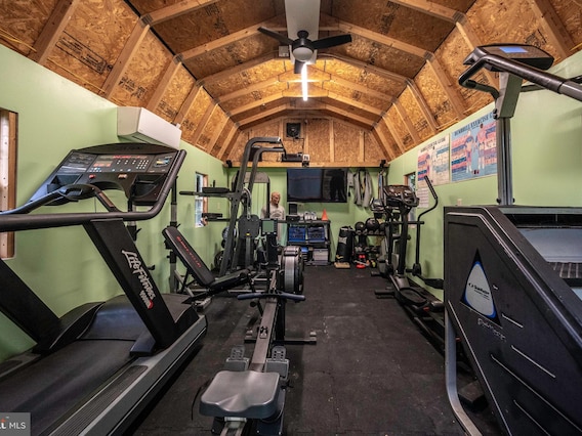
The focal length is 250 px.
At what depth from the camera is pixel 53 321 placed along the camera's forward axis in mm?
1821

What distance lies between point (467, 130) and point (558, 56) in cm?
98

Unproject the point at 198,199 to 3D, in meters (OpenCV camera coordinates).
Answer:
(-1.74, -0.35, 4.71)

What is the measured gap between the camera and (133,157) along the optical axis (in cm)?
185

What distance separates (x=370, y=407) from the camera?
1.63 meters

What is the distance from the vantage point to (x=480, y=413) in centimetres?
161

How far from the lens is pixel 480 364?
1.23 m

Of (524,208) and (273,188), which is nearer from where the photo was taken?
(524,208)

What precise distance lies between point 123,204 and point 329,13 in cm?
322

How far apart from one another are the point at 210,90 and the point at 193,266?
3075 mm

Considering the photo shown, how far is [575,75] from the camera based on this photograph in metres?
1.79

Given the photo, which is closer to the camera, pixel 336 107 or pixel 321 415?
pixel 321 415

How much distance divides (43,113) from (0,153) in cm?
43

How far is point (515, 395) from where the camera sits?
3.35 ft

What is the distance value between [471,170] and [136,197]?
10.6 feet

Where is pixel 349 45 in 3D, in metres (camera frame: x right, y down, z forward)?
(0.77, -2.28, 3.37)

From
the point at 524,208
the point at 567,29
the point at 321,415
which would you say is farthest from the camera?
the point at 567,29

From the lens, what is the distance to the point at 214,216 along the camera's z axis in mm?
4071

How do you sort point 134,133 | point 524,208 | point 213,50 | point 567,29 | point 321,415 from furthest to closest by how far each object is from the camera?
point 213,50
point 134,133
point 567,29
point 321,415
point 524,208

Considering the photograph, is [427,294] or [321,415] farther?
[427,294]

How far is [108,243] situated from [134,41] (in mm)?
2285

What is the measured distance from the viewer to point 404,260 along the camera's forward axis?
3.60 m

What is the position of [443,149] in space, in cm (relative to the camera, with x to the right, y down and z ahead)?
(203, -91, 343)
